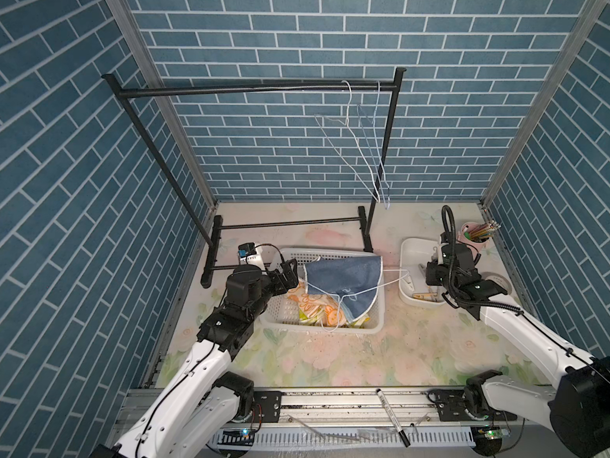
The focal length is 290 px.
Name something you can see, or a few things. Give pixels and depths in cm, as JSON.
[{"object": "blue bear towel", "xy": [355, 281], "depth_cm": 89.4}, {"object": "orange bunny towel", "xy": [328, 309], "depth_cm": 82.5}, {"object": "bundle of coloured pencils", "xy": [486, 230], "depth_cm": 93.3}, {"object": "black clothes rack frame", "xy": [213, 230], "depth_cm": 111.7}]
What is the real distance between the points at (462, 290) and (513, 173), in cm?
70.9
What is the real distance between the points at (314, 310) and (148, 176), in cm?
63.5
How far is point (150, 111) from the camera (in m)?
0.880
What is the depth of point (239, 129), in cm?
101.7
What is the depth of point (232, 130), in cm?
101.4
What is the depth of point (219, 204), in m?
1.242
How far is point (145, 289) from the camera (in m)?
0.842
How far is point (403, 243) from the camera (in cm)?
101.8
